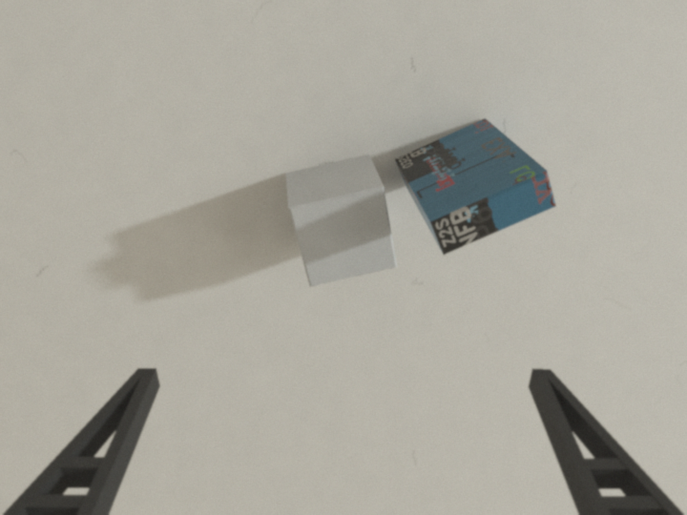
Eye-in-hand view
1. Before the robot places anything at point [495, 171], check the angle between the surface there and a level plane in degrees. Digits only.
90
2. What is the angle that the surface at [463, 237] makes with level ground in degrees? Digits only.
0
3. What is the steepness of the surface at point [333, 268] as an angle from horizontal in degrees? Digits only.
0
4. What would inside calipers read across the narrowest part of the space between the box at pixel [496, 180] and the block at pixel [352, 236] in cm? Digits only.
0.8
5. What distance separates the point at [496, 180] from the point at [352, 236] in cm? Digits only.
4.7
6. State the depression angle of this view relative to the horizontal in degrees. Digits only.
59
